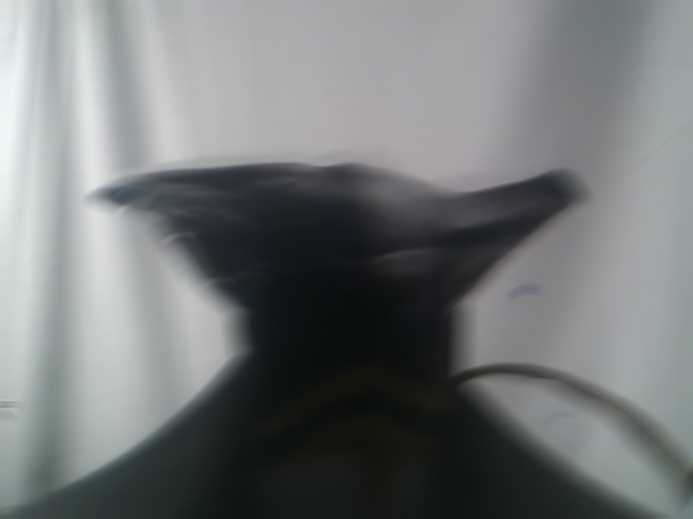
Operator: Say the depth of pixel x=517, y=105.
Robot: The camera is 18.0 in from pixel x=517, y=105.
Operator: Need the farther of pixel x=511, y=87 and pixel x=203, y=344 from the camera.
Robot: Pixel x=203, y=344 is the farther one.
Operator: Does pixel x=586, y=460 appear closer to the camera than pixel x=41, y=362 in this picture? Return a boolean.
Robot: true
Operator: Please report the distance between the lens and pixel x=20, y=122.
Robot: Its depth is about 30.2 in.
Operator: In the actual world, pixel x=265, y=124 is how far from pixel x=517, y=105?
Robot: Roughly 10.5 in in a straight line.
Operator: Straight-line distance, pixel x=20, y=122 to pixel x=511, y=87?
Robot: The distance is about 26.8 in.
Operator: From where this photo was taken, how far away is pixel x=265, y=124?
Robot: The depth is 23.0 in.
